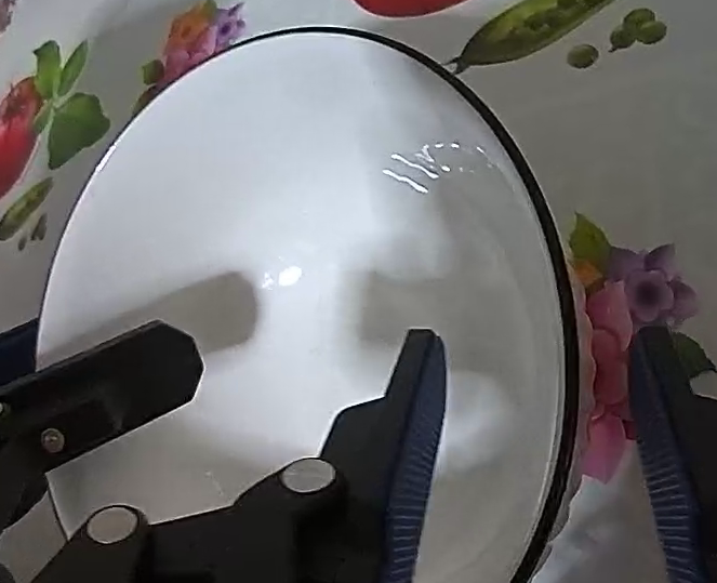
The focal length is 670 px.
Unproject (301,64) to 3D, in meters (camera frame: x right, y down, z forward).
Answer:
(-0.012, -0.042, 0.121)

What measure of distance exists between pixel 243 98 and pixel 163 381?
2.46 inches

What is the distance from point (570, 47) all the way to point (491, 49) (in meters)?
0.022

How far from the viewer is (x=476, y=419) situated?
0.467ft

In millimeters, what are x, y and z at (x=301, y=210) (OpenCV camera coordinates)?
(-13, -18, 148)

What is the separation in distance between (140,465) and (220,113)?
0.272ft

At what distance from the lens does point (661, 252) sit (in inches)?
5.21

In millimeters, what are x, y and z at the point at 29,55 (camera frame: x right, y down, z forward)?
(-192, -118, 325)

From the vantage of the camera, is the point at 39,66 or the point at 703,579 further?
the point at 39,66

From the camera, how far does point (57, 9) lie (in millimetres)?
323

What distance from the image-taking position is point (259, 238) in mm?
152

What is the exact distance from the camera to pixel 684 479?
77 mm

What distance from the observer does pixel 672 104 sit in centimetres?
13.6

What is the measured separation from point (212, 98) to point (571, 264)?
3.38 inches

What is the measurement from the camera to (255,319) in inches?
6.32

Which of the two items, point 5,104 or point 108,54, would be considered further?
point 5,104

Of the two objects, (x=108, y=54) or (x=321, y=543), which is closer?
(x=321, y=543)

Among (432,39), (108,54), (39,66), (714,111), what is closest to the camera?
(714,111)

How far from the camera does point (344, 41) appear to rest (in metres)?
0.114

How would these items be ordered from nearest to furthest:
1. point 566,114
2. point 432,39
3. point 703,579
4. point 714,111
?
point 703,579 < point 714,111 < point 566,114 < point 432,39

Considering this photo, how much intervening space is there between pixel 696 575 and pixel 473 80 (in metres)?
0.136

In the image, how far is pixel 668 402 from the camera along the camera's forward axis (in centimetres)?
9.1
